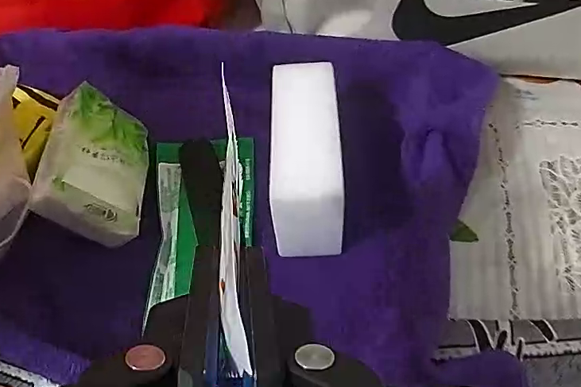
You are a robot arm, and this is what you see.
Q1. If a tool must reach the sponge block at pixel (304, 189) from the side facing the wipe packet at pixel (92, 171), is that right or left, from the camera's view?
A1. left

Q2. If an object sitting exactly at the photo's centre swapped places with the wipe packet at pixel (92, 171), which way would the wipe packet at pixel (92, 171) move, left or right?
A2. right

